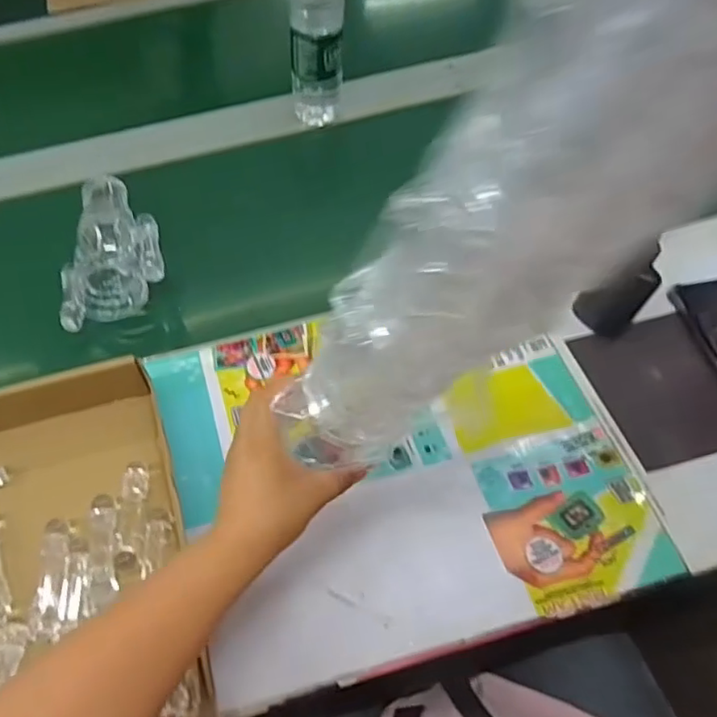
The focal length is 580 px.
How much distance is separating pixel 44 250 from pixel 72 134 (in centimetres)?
96.9

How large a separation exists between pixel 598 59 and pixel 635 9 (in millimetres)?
15

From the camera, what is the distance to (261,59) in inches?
49.08

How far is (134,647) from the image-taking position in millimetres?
329

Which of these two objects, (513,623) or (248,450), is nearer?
(248,450)

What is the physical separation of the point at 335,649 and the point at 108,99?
4.999 ft

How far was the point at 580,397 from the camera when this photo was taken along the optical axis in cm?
58.7

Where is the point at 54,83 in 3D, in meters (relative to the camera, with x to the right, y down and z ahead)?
(-0.785, -0.707, 1.424)

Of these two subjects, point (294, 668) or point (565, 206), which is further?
point (294, 668)

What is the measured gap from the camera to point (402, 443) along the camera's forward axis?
1.805ft

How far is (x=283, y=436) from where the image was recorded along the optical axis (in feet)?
1.328

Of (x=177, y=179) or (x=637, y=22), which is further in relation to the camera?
(x=177, y=179)

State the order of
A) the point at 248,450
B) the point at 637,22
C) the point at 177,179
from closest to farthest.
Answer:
the point at 637,22, the point at 248,450, the point at 177,179

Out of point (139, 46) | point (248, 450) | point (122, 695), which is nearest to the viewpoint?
point (122, 695)

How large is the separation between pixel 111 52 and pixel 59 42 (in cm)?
12.4

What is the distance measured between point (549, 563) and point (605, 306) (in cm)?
25.5

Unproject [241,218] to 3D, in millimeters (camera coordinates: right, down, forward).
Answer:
(-140, -164, 676)

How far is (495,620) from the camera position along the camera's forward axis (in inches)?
18.79

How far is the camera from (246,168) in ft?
2.174

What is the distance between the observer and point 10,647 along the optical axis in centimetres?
41.5

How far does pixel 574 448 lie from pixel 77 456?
18.73 inches

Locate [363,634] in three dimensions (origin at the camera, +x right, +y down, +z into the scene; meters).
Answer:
(0.002, 0.220, 0.459)

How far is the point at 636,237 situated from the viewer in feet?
0.773
